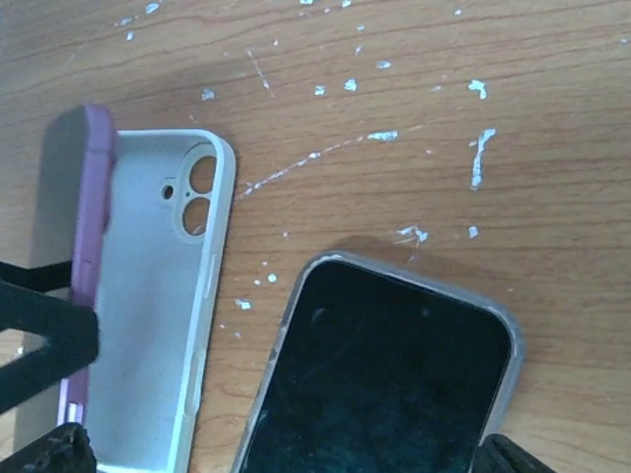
the spot at pixel 113,356 depth (from camera) = 23 centimetres
depth to the spot at pixel 231,391 = 20 centimetres
the spot at pixel 503,32 camera distance = 19 centimetres
farther one between the spot at pixel 208,431 and the spot at pixel 373,414 = The spot at pixel 208,431
the spot at pixel 407,448 depth from viewpoint = 16 centimetres
camera-to-spot at pixel 272,322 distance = 20 centimetres
3D dist the spot at pixel 407,448 to the spot at pixel 208,431 = 8 centimetres
